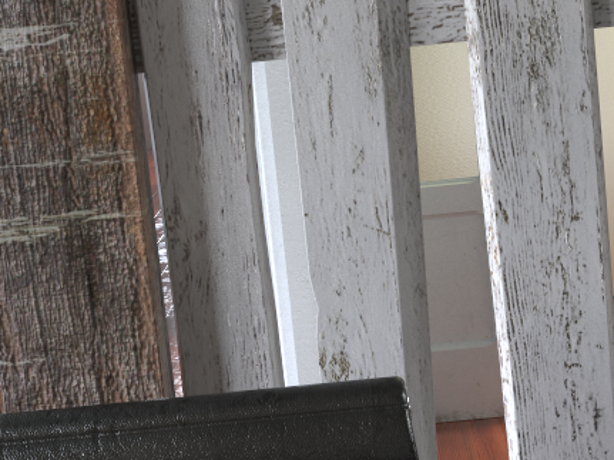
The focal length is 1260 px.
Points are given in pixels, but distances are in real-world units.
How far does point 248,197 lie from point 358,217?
0.12 m

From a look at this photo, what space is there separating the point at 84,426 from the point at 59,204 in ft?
1.07

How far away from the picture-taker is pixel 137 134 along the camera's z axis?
133 centimetres

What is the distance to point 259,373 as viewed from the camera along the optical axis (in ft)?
4.57

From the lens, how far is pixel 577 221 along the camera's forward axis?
135 cm

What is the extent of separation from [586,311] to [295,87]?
15.6 inches

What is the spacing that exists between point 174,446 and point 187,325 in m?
0.34

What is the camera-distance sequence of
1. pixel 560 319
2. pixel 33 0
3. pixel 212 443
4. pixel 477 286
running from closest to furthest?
pixel 212 443 < pixel 33 0 < pixel 560 319 < pixel 477 286

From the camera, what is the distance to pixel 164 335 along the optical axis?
1389 millimetres

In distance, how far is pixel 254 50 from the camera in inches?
52.8

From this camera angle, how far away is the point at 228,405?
1059mm

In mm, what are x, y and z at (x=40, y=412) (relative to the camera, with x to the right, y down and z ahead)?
(-222, 151, 1079)

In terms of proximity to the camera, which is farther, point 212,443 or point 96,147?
point 96,147

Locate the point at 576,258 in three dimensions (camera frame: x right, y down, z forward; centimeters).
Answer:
(29, 3, 136)

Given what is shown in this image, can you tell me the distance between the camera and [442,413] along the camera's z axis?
3.84m

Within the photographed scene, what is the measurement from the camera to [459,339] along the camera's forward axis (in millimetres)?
3807

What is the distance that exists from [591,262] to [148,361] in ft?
1.58

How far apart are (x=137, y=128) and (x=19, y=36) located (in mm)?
154

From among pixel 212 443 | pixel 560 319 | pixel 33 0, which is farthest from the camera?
pixel 560 319

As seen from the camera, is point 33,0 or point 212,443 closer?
point 212,443

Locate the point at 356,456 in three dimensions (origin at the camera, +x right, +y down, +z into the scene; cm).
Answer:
(4, 18, 105)

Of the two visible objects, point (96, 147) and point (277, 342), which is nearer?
point (96, 147)

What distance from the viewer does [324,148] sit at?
1.34m
